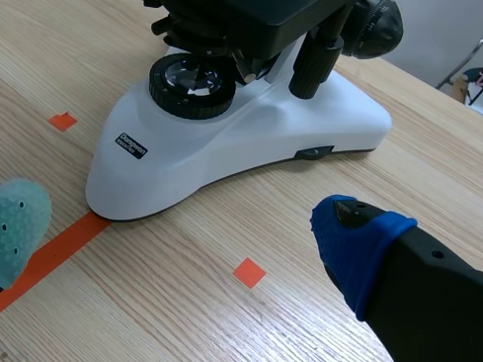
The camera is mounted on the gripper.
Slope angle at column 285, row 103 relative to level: 29 deg
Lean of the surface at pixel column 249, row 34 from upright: 2 deg
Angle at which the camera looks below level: 48 deg
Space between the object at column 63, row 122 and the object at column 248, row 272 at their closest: 196 millimeters
